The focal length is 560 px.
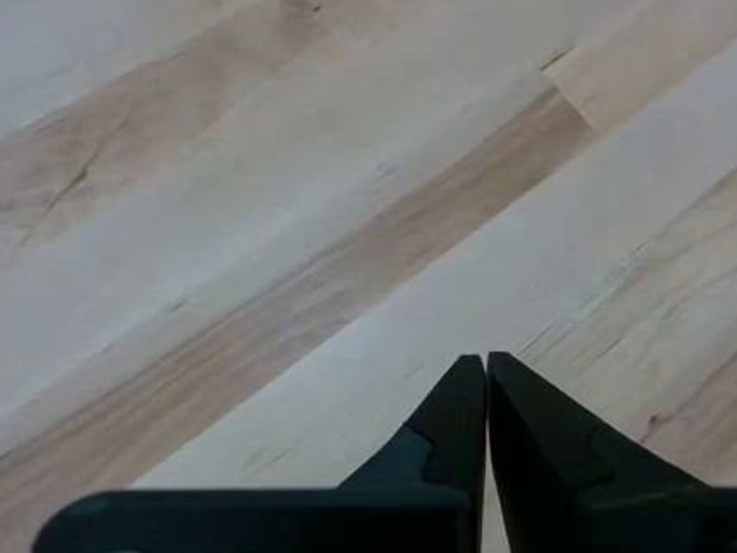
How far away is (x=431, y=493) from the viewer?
3.5 cm

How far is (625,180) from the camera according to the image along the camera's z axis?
0.706 feet

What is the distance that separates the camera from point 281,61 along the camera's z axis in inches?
9.02

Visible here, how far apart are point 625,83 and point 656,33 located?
0.102ft

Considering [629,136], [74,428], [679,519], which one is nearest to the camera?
[679,519]

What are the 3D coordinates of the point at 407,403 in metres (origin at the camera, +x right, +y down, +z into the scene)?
(0.014, 0.045, 0.195)

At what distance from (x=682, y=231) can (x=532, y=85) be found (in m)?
0.086

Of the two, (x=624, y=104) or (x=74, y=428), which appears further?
(x=624, y=104)

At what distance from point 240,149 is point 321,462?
120 mm

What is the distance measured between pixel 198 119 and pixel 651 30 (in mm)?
195

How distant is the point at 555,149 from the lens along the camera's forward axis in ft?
0.718

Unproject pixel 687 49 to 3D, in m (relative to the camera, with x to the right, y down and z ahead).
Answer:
(0.141, -0.100, 0.230)

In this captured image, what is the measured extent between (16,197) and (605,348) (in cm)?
22.2

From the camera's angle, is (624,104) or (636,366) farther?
(624,104)

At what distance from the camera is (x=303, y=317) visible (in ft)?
0.667

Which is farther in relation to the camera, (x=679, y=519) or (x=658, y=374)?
(x=658, y=374)

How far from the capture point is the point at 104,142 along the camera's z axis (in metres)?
0.221

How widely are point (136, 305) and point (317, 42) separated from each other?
0.124 metres

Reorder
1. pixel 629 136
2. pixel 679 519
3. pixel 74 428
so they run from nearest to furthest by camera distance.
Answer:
pixel 679 519 → pixel 74 428 → pixel 629 136

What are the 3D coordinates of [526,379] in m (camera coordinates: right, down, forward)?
(0.026, 0.017, 0.090)

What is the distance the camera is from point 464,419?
0.245 ft

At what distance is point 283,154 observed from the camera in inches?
8.62

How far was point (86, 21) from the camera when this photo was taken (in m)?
0.234
